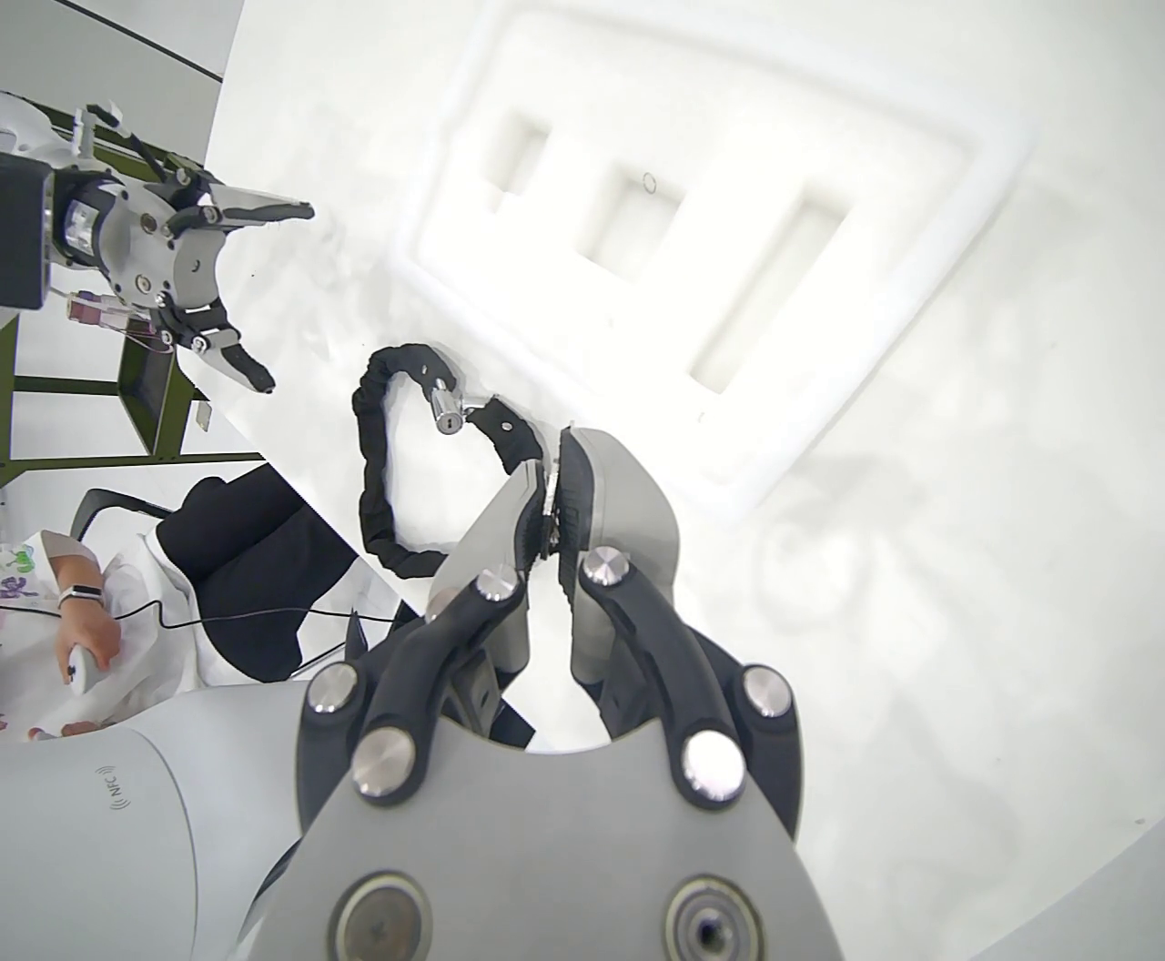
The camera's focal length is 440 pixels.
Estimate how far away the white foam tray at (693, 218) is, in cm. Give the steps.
True size ~ 21.1 cm
Edges: (543, 384), (793, 36)
Apparent size = sqrt((793 - 543)**2 + (384 - 36)**2) = 428 px
Distance from the camera = focal length * true size / apparent size = 440 * 21.1 / 428 = 21.7 cm
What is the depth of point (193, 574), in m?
0.766
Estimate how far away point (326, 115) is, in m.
0.407
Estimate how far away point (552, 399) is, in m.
0.310
